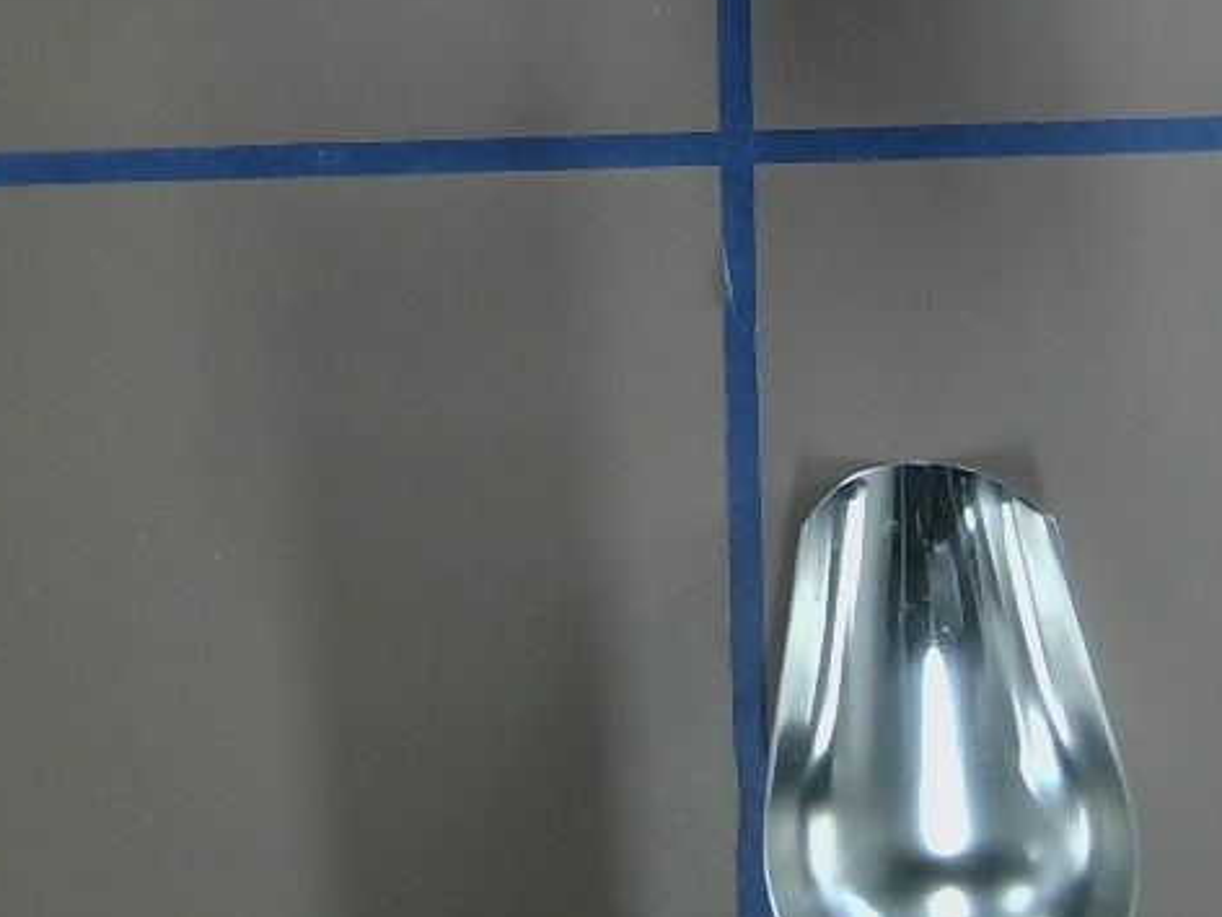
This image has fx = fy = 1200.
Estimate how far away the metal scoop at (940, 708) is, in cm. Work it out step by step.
True size ≈ 9.0 cm
Opposite edges: (777, 708), (1101, 708)
Size in the image = 1101 - 777 = 324 px
Depth = focal length · true size / size in the image = 1200 · 9.0 / 324 = 33.3 cm
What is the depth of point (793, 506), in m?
0.353
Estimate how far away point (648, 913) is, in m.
0.356
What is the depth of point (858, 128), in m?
0.350
